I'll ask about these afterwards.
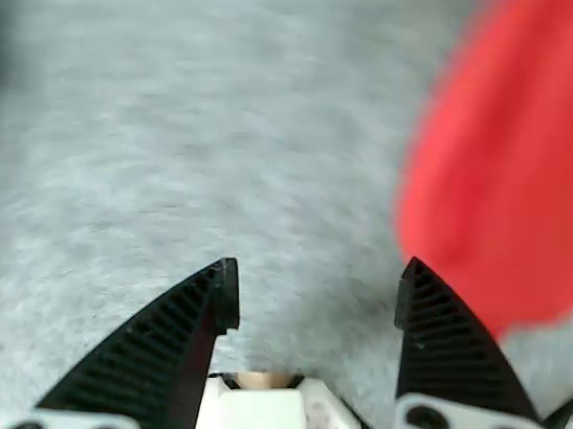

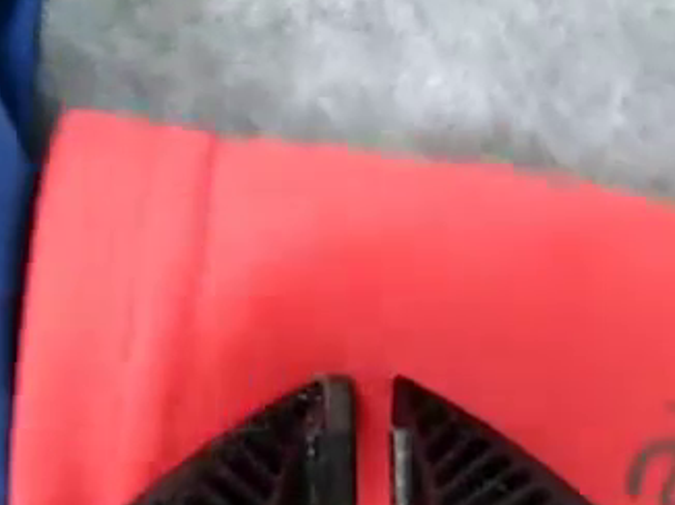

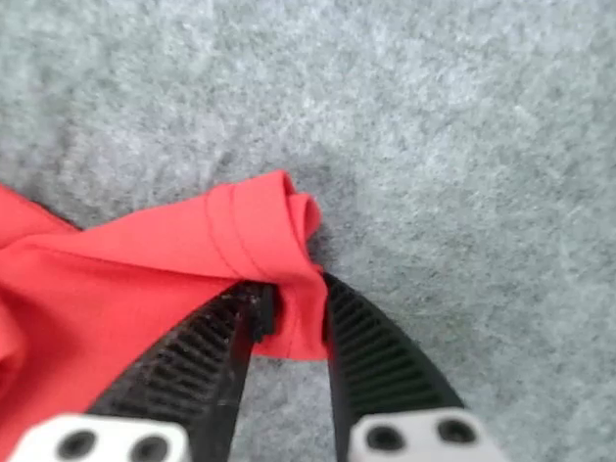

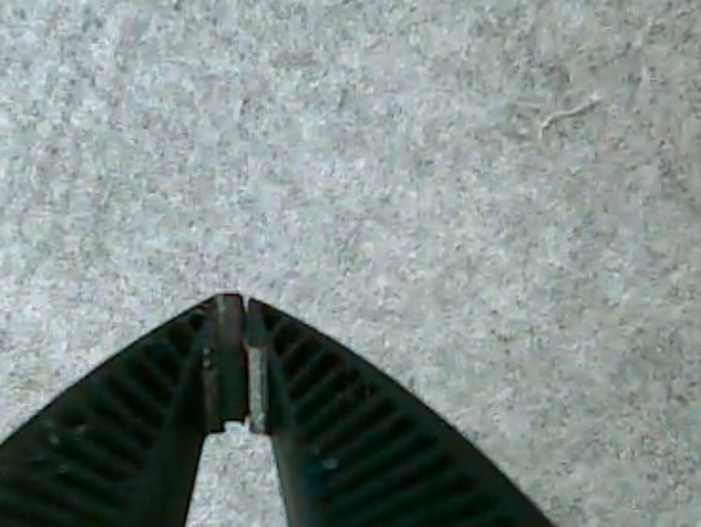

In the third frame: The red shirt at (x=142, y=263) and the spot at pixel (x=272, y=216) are 4 centimeters apart.
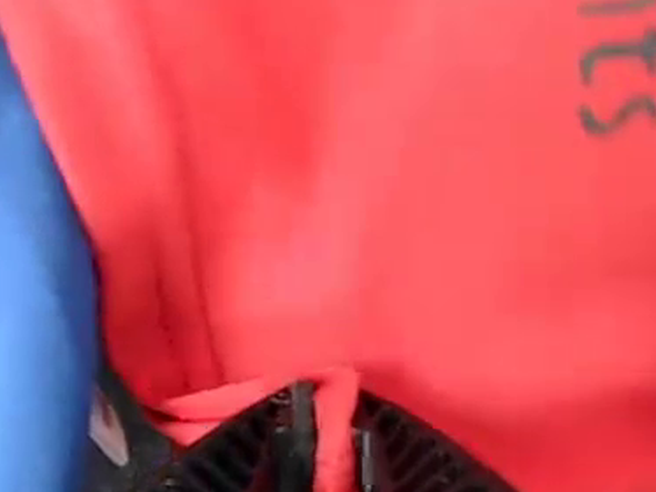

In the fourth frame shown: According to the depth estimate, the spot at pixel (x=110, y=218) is 25 centimeters from the camera.
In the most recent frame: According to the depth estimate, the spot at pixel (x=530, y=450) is 13 centimeters from the camera.
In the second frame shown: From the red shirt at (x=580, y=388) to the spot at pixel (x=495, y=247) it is 2 centimeters.
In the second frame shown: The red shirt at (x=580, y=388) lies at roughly 12 centimeters from the camera.
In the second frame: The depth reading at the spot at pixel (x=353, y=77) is 12 centimeters.
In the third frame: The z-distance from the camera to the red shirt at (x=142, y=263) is 11 centimeters.
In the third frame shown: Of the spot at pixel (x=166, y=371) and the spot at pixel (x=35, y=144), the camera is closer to the spot at pixel (x=166, y=371).
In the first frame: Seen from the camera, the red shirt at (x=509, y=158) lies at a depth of 21 centimeters.
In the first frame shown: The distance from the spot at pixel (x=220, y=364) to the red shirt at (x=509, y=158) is 17 centimeters.
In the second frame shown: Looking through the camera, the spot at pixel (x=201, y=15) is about 12 centimeters away.
